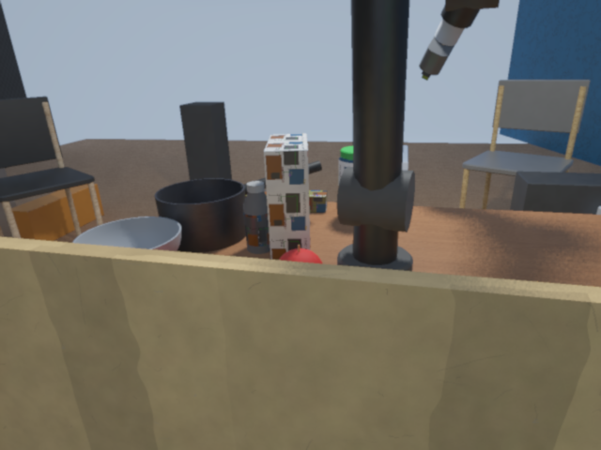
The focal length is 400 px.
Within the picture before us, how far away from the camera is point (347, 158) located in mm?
806

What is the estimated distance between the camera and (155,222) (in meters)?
0.732

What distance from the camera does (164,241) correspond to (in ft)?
2.375

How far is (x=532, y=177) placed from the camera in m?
1.641

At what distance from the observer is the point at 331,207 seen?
3.100 feet

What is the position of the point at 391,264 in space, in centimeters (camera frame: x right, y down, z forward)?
(13.4, 5.9, 59.8)

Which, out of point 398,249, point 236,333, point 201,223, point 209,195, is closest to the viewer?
point 236,333

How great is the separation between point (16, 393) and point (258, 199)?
418 millimetres

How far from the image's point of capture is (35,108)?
216.1 cm

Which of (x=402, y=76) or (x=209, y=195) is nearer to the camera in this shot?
(x=402, y=76)

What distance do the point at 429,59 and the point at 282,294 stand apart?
746 mm

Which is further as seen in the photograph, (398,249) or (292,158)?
(398,249)

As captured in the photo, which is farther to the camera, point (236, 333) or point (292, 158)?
point (292, 158)

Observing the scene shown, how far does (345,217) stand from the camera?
0.581 m

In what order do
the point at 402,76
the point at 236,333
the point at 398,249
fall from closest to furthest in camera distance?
the point at 236,333, the point at 402,76, the point at 398,249

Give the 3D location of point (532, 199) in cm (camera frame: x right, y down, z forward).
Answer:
(91.9, -10.2, 159.5)

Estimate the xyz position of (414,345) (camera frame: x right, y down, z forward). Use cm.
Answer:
(8.0, 8.5, 28.3)

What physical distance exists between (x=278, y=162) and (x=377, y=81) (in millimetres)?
178

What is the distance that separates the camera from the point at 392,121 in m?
0.510

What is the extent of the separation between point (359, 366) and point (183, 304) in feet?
0.474

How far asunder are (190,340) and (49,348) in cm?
15.5

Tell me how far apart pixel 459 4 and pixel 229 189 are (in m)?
0.579

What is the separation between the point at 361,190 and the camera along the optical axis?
0.559 metres
